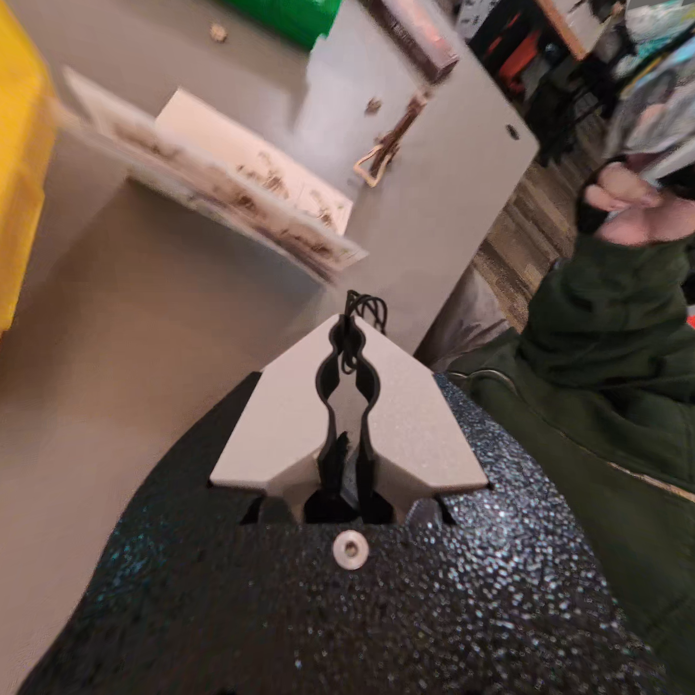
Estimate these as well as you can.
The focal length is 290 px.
- please estimate depth for point x=588, y=142
Answer in cm. Round it. Just the number.
= 310
- From this vantage point, how far off is point x=586, y=214? Answer in cm. Round it. Just the number.
= 27
- Which of point x=135, y=419 and point x=254, y=4 is the camera farther from?
= point x=254, y=4
- Judging by depth only, is point x=236, y=96 nearer to the viewer than point x=70, y=401?
= no
